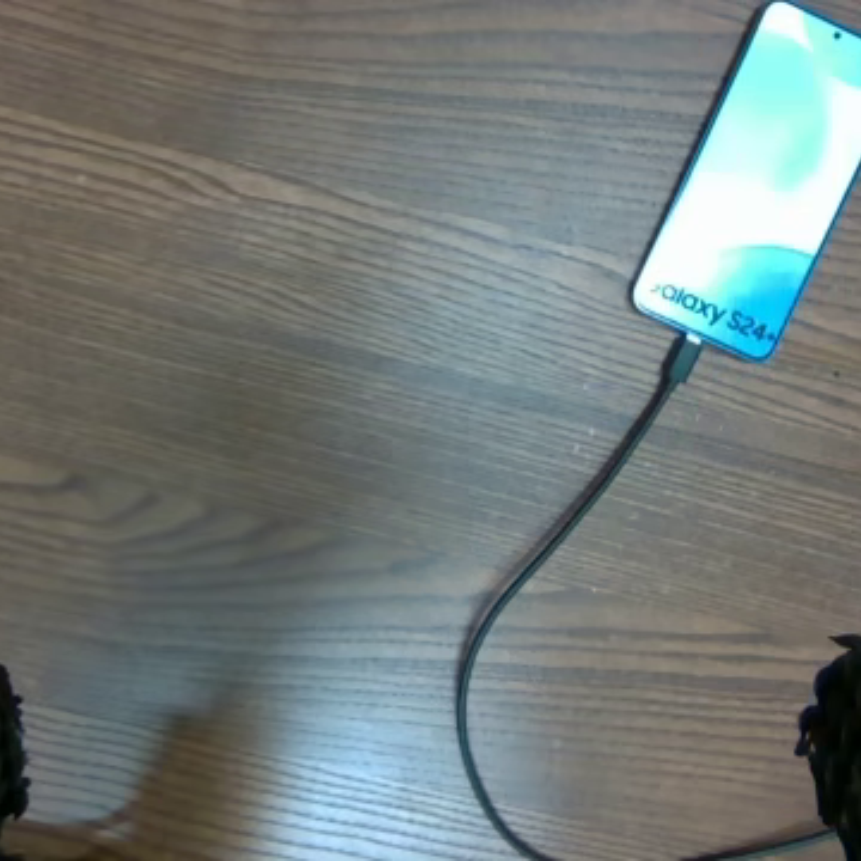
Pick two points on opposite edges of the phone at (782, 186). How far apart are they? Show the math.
True size ≈ 7.3 cm
Edge pixels: (700, 149), (837, 212)
Size in the image = √((837 − 700)² + (212 − 149)²) = 151 px
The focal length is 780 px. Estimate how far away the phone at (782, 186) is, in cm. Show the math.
Depth = focal length × true size ÷ size in the image = 780 × 7.3 ÷ 151 = 37.7 cm
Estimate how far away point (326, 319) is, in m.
0.374
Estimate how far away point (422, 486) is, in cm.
38.4
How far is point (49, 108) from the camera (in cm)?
36.0
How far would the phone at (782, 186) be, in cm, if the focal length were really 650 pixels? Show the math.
Depth = focal length × true size ÷ size in the image = 650 × 7.3 ÷ 151 = 31.4 cm
